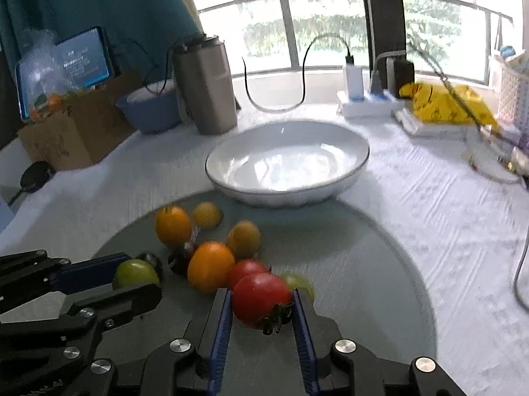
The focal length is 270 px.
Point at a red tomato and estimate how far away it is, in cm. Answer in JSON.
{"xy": [256, 297], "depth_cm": 11.1}
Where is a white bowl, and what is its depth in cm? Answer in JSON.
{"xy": [292, 161], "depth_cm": 30.4}
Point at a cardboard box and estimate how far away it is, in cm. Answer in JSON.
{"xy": [77, 136], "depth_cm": 38.9}
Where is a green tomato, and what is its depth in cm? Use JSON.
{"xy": [135, 271], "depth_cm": 14.6}
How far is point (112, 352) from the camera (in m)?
0.165
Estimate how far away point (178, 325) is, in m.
0.177
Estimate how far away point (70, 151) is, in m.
0.421
